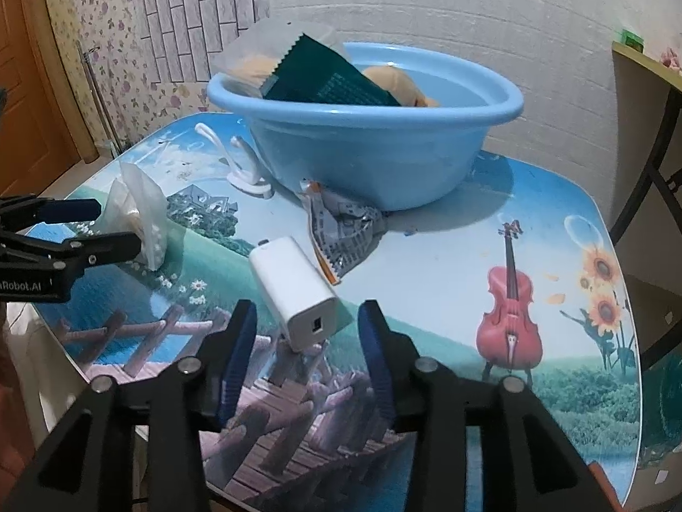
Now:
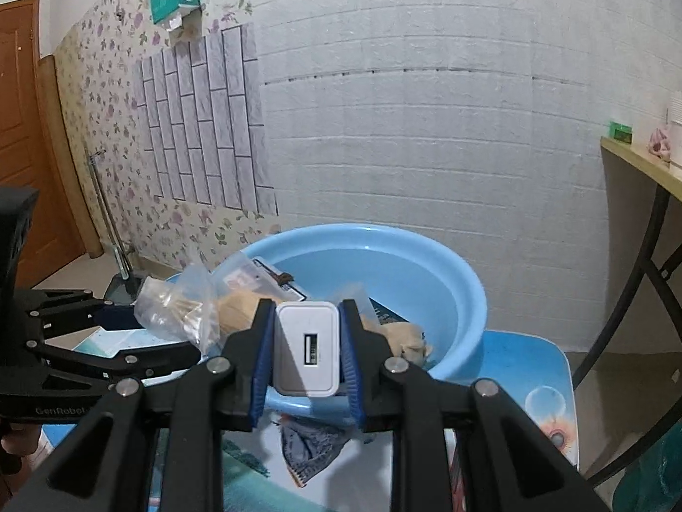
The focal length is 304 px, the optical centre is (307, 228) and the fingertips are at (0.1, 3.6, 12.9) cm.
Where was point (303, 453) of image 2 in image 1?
[338, 231]
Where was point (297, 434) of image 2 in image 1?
[329, 211]
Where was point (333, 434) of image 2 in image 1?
[372, 208]
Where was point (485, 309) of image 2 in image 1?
[520, 98]
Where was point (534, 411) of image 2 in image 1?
[574, 236]
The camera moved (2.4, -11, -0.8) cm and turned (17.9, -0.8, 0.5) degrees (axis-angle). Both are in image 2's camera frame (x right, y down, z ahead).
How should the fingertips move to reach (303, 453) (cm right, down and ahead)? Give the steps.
Same point in image 1: (338, 231)
Lens distortion: too large to triangulate
Depth by eye: about 18.0 cm
Right of the camera: about -0.3 cm
Down from the camera: about 16.6 cm
Offset = (right, down, depth) - fingertips = (-0.3, 16.6, 18.0) - (0.1, 3.6, 12.9) = (-0.4, 13.0, 5.1) cm
Between the fingers? no
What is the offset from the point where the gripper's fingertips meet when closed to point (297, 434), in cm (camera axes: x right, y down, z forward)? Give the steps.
Same point in image 1: (329, 211)
Lens distortion: too large to triangulate
Depth by eye: about 19.1 cm
Right of the camera: about -0.8 cm
Down from the camera: about 15.5 cm
Offset = (right, down, depth) - fingertips = (-0.8, 15.5, 19.1) - (0.1, 3.6, 12.9) = (-0.9, 11.9, 6.2) cm
Between the fingers? no
